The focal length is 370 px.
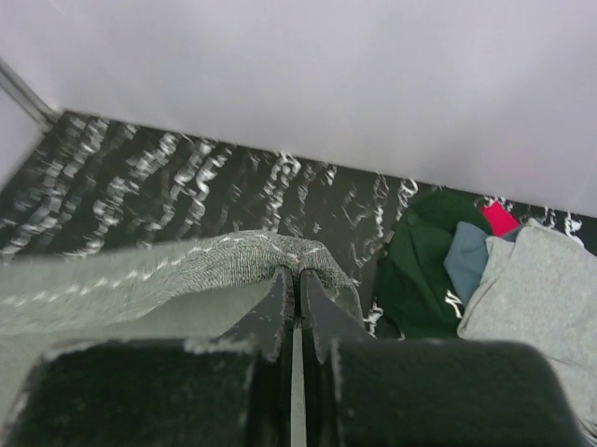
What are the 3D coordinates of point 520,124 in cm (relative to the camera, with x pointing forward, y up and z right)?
(46.2, 13.2, 27.8)

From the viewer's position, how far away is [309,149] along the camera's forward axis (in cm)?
63.9

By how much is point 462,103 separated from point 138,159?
55.9 cm

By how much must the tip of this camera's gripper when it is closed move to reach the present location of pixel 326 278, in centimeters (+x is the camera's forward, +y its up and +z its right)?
(0.1, -0.2, 1.2)

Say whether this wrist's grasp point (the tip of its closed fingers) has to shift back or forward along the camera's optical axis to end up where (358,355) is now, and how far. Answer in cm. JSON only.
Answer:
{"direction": "back", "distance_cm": 11.6}

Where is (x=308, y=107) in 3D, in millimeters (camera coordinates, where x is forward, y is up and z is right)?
(548, 180, 9)

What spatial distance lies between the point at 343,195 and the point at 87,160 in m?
0.49

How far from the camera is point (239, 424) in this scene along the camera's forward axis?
0.03 metres

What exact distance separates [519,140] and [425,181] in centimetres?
16.2

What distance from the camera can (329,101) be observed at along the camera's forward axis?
52.5 centimetres

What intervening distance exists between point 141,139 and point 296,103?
1.129 ft

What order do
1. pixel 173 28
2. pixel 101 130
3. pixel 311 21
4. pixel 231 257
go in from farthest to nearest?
1. pixel 101 130
2. pixel 173 28
3. pixel 311 21
4. pixel 231 257

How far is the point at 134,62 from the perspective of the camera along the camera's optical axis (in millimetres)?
572

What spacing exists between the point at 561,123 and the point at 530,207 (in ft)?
0.59

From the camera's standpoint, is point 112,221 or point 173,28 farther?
point 112,221

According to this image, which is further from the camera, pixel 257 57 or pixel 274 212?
pixel 274 212

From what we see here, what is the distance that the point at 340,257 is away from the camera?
0.57 metres

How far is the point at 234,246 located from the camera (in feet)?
0.49

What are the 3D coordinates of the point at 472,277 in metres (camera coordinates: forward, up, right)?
(0.446, -0.062, 0.209)

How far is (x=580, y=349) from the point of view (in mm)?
434

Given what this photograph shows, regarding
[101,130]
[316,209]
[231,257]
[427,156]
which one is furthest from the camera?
[101,130]

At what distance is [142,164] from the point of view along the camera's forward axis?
679 millimetres

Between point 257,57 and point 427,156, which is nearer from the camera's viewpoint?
point 257,57

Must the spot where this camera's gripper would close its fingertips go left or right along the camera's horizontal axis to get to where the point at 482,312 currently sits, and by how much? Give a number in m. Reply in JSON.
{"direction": "right", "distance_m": 0.215}

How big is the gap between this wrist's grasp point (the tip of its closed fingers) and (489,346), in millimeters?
117

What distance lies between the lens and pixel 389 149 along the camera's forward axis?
1.897ft

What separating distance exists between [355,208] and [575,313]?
0.33 metres
